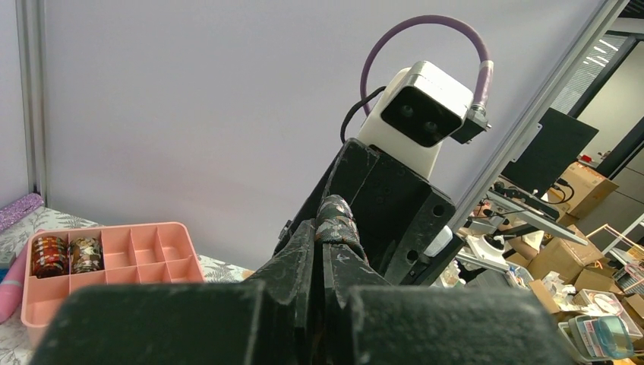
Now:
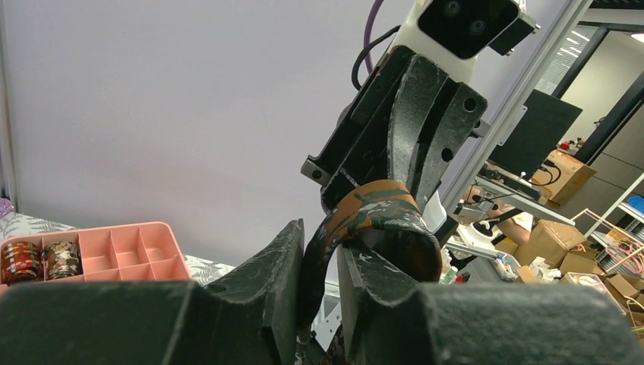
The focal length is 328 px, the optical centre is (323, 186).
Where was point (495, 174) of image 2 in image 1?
[507, 189]
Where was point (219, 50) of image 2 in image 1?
[240, 62]
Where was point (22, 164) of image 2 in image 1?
[53, 162]
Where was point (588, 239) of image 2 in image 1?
[607, 256]
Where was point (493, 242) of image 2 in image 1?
[504, 255]
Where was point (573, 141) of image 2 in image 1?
[595, 154]
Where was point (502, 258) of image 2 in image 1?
[514, 270]
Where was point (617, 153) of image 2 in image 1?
[641, 170]
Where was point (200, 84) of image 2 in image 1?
[220, 94]
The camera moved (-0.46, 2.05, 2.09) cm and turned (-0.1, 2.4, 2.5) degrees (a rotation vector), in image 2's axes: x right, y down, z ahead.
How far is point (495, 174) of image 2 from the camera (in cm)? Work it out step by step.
Match in image 1: (507, 189)
Lens distortion: small
With the camera's turn undone = (507, 189) rotated by (0.1, -2.4, -2.5) degrees = (489, 181)
Parallax in y = 181 - 174 = 7 px, too small to triangulate
Estimated depth ≈ 94.5 cm
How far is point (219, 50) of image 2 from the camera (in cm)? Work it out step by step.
Match in image 1: (240, 62)
Lens distortion: small
With the camera's turn undone = (240, 62) rotated by (0.1, -2.4, -2.5) degrees = (220, 64)
Parallax in y = 64 - 50 = 14 px
Pixels from centre = 64 - 186 = -122 px
Depth = (focal length × move down - pixels from centre × move ahead) / parallax = (328 × 2.05 - (-122) × 2.09) / 14 = (672.4 - (-254.98)) / 14 = 927.38 / 14 = 66.2 cm
